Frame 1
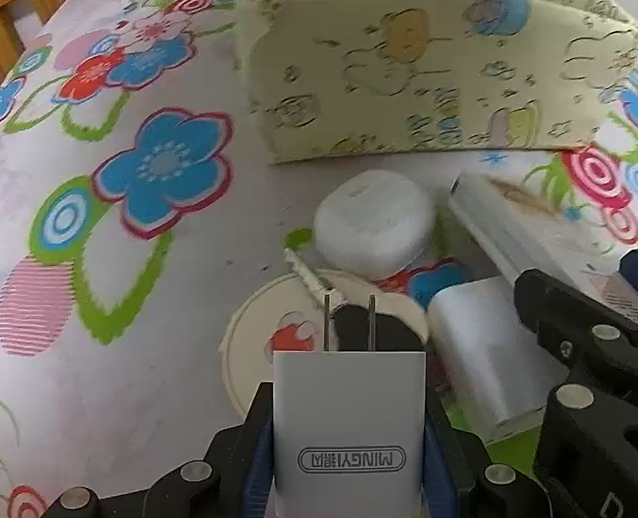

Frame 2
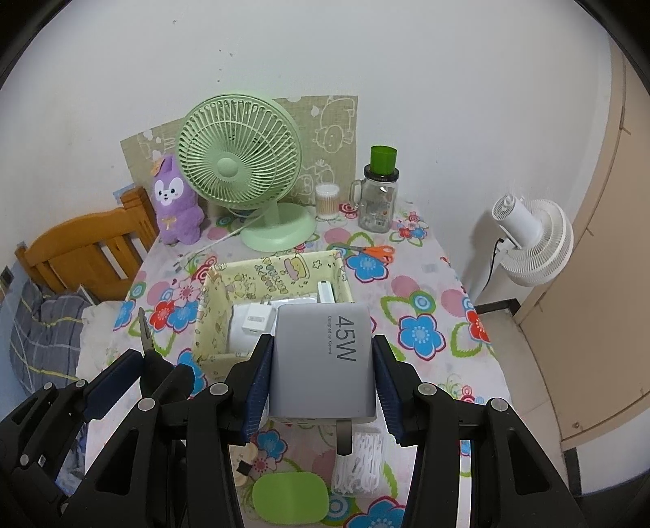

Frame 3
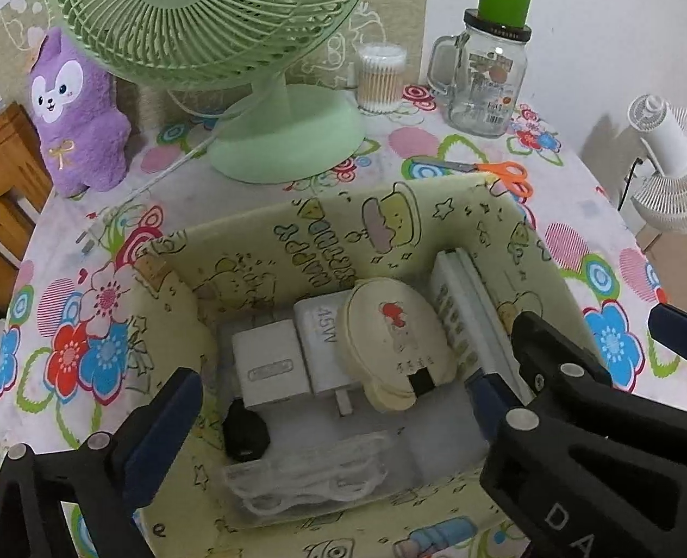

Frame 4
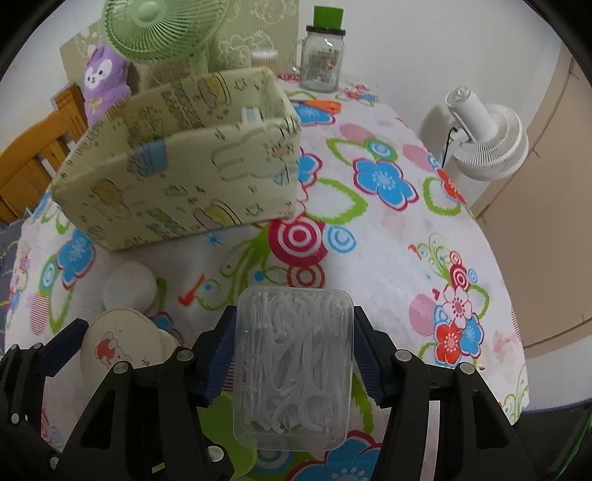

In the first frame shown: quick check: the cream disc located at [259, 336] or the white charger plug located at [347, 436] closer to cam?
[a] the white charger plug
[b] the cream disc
[a]
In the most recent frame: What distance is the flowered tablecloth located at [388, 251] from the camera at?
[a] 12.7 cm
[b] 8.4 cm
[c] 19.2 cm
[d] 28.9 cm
[c]
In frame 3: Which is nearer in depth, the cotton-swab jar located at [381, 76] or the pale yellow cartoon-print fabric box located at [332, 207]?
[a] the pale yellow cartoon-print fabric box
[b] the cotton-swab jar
[a]
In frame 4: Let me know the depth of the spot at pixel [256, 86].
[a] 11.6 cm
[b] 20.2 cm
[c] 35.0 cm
[b]
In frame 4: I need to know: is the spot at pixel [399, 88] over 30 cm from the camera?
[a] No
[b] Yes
[b]
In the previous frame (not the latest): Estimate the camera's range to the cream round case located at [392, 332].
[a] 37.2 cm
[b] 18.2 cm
[b]
